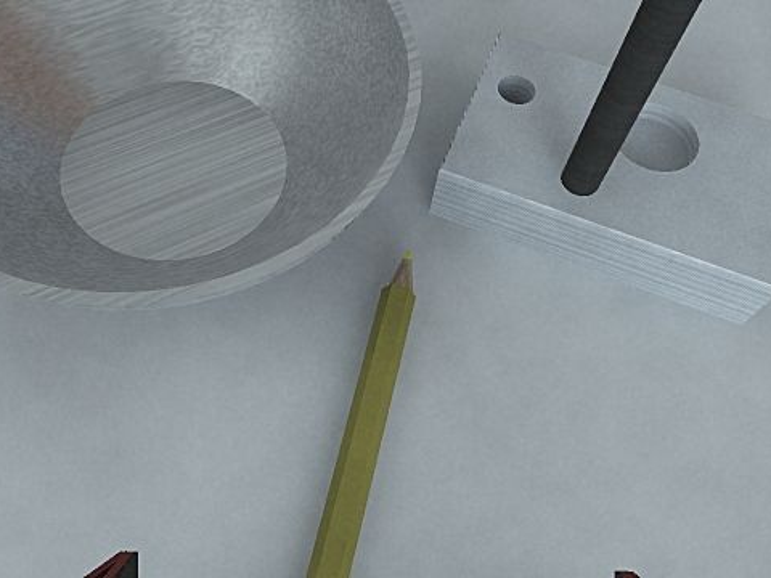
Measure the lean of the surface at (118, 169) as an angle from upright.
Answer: 90 degrees
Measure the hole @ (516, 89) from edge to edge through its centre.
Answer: 1.1 centimeters
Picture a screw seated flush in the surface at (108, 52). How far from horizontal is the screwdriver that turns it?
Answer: 45 degrees
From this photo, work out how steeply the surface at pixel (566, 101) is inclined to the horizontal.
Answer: 0 degrees
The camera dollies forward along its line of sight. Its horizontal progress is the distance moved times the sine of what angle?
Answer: 29 degrees
